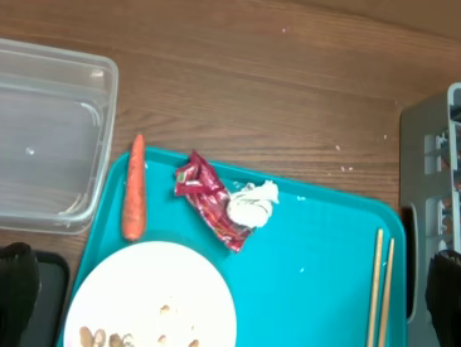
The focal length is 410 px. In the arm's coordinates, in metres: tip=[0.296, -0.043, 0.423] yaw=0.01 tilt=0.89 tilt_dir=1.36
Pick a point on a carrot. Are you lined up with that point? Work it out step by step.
Carrot: at (134, 218)
Where the gripper would land, going straight down: (136, 287)
Offset right in the picture ~ -0.010 m
Offset up in the picture ~ 0.075 m
Picture right, in the arm's axes = (cos(yaw), sin(yaw)) = (cos(0.01), sin(0.01)) = (1.000, 0.010)
Picture up, in the arm's axes = (-sin(yaw), cos(yaw)) = (-0.010, 1.000)
Move = offset right * picture right + offset up * picture up = -0.010 * (1.000, 0.010) + 0.075 * (-0.010, 1.000) = (-0.011, 0.075) m
Goal = tip + move = (0.296, -0.043) + (-0.011, 0.075) = (0.285, 0.032) m
Distance to move = sqrt((-0.011)**2 + 0.075**2) = 0.076 m
Lined up (within 0.02 m)? 0.076 >= 0.02, so no
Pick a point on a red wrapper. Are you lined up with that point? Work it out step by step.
Red wrapper: at (200, 187)
Where the gripper would land, going straight down: (136, 287)
Offset right in the picture ~ 0.066 m
Offset up in the picture ~ 0.117 m
Picture right, in the arm's axes = (cos(yaw), sin(yaw)) = (cos(0.01), sin(0.01)) = (1.000, 0.010)
Picture up, in the arm's axes = (-sin(yaw), cos(yaw)) = (-0.010, 1.000)
Move = offset right * picture right + offset up * picture up = 0.066 * (1.000, 0.010) + 0.117 * (-0.010, 1.000) = (0.065, 0.118) m
Goal = tip + move = (0.296, -0.043) + (0.065, 0.118) = (0.361, 0.075) m
Distance to move = sqrt(0.065**2 + 0.118**2) = 0.135 m
Lined up (within 0.02 m)? 0.135 >= 0.02, so no
